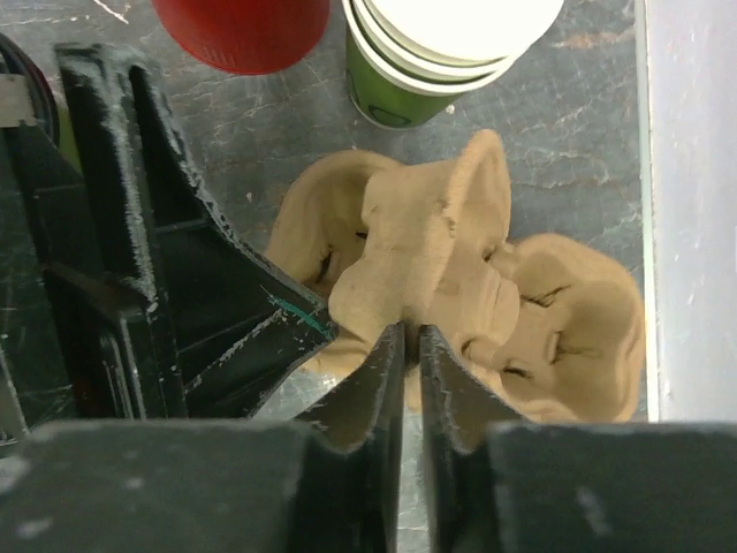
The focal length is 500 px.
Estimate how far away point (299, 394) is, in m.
0.31
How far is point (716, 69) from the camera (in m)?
0.36
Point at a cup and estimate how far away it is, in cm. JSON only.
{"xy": [248, 37], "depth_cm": 26.3}
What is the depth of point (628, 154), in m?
0.37
